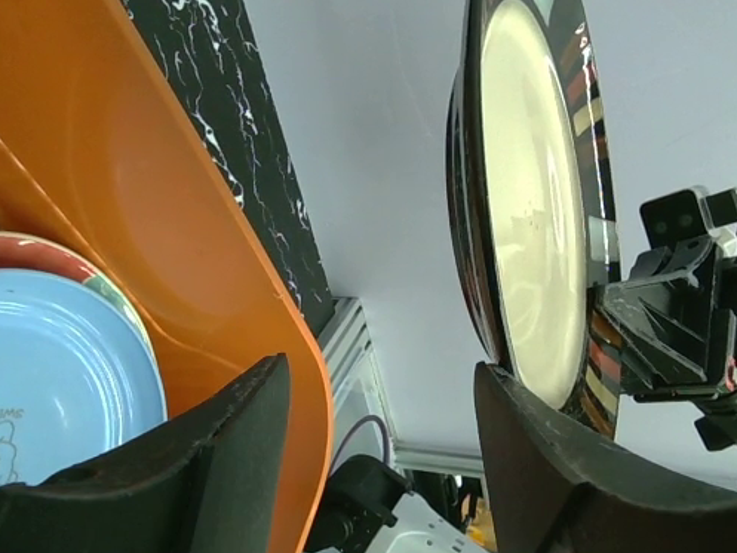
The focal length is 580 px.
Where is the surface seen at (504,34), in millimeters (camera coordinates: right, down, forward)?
(49, -86, 207)

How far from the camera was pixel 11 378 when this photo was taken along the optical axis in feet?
1.04

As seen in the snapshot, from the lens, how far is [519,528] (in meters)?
0.10

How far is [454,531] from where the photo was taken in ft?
1.73

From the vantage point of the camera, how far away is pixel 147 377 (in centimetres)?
37.8

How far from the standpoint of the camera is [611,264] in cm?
30.9

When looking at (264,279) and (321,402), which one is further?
(321,402)

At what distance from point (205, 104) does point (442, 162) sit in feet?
0.88

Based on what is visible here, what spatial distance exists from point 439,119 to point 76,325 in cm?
43.5

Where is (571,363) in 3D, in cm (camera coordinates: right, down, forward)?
(9.2, 4.0, 25.8)

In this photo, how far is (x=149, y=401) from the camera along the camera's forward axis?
0.38 m

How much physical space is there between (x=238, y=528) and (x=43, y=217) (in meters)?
0.30

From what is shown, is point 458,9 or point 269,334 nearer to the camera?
point 269,334

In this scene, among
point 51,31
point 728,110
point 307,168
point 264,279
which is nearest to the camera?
point 51,31

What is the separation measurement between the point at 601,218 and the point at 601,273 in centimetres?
3.0

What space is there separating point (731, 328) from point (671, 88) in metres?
0.30

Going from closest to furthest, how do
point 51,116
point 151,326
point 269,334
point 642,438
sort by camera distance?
point 51,116
point 269,334
point 151,326
point 642,438

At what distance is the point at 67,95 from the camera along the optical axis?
268mm

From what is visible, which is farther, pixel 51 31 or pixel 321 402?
pixel 321 402

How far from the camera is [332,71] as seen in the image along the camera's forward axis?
2.123 ft

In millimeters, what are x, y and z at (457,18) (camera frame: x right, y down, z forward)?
(89, -256, 576)

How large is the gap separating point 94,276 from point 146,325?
56 mm

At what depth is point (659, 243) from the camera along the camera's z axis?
40.5 cm
